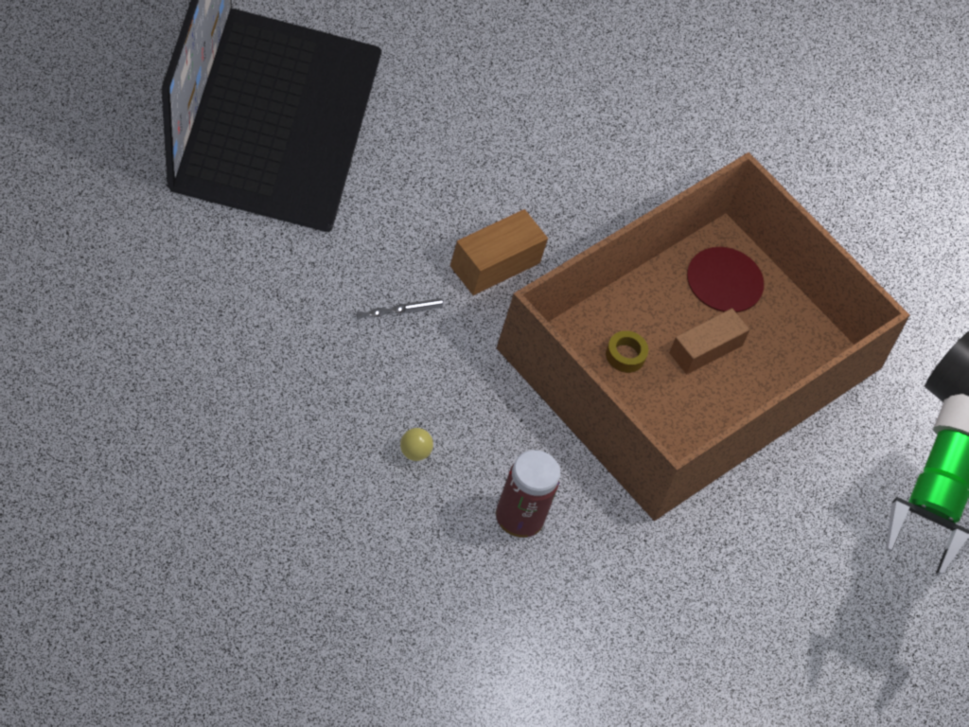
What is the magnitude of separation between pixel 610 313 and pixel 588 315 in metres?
0.030

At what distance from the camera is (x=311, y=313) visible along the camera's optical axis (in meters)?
3.483

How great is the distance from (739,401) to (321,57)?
71.7cm

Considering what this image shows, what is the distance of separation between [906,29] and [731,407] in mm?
717

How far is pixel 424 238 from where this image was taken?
11.738 ft

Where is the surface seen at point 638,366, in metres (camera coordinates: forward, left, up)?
(3.510, -0.191, -0.004)

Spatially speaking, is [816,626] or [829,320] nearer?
[816,626]

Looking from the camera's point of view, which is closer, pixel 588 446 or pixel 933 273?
pixel 588 446

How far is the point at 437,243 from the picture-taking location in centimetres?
357.7

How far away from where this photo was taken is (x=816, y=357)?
357.9 cm

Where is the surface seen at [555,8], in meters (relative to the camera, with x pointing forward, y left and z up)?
(3.831, -0.097, 0.482)

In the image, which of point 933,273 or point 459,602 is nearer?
point 459,602

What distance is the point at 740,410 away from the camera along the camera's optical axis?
3.513 m

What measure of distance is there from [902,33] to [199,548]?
4.271 ft

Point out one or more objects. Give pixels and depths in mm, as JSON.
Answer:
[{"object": "ball", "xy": [416, 444], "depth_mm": 3361}, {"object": "coaster", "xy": [725, 279], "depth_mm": 3617}]

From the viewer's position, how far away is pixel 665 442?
346.7 cm

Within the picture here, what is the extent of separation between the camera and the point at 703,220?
364.4cm

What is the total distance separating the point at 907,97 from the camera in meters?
3.854
